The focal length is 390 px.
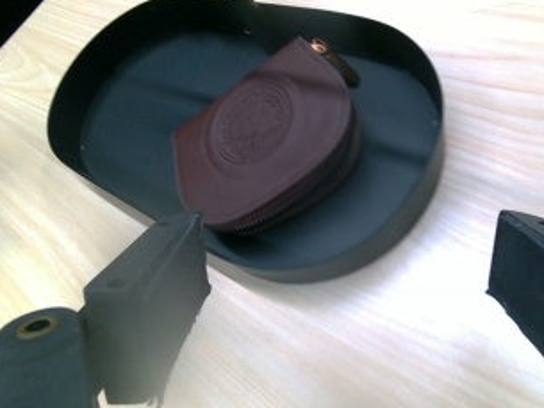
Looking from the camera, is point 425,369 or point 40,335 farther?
point 425,369

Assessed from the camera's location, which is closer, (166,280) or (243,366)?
(166,280)

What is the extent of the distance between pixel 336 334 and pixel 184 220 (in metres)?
0.113

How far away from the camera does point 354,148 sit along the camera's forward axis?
20.0 centimetres

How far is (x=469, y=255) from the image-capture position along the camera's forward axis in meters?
0.167

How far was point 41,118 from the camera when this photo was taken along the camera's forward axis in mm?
364

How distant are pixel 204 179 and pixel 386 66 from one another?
4.93 inches

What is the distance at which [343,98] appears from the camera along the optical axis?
190 millimetres

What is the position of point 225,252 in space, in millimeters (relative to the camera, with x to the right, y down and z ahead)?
(-25, 27, 222)

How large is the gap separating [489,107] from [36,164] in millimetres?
338

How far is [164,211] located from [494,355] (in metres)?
0.200

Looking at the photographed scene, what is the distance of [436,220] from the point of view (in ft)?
0.590

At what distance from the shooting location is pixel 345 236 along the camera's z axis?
19.6 cm

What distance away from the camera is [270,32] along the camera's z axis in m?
0.263

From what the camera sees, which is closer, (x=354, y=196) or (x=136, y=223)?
(x=354, y=196)

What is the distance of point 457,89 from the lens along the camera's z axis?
203mm

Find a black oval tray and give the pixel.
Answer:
[421,173]

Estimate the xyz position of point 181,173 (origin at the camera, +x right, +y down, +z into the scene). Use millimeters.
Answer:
(-50, -17, 222)
